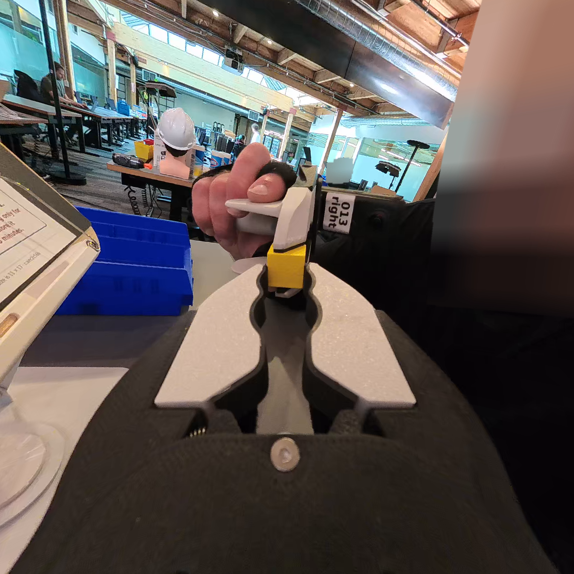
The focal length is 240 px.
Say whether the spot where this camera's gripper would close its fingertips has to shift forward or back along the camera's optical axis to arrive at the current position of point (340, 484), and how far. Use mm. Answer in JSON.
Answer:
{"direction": "back", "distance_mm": 98}

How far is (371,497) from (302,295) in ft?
1.58

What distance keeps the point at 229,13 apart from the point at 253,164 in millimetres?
4513

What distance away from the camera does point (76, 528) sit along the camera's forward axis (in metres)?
0.04

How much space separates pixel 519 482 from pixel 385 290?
28.1cm

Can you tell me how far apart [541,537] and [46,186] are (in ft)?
2.02

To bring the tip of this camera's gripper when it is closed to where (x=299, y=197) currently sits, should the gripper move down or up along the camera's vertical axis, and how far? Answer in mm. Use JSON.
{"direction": "up", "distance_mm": 44}

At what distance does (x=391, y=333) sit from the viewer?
0.08m

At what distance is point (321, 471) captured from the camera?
47 mm

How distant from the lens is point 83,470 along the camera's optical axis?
0.05m

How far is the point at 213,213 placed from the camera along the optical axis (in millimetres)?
202

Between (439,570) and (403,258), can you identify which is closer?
(439,570)

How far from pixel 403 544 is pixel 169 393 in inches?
2.26

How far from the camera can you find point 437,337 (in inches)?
14.02

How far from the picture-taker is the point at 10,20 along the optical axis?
4.37 meters

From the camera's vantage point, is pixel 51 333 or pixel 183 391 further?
pixel 51 333

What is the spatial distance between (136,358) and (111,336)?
0.193ft

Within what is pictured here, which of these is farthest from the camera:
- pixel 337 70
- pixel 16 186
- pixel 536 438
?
pixel 337 70

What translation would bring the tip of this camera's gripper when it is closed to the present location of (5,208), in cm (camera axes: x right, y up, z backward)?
(-21.2, 4.9, -3.9)

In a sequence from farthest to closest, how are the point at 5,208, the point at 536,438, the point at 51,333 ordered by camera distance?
the point at 51,333 → the point at 536,438 → the point at 5,208

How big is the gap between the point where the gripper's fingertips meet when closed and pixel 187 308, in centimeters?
36.1

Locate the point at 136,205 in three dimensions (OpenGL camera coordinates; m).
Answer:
(-1.130, 0.613, -1.804)

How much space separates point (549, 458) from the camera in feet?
0.77

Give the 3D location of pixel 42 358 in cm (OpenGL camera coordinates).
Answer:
(-29.9, -8.8, -29.4)

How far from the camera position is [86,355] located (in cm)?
31.3

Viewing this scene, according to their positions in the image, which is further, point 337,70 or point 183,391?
point 337,70

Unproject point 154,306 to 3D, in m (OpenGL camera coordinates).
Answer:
(-0.217, -0.032, -0.394)
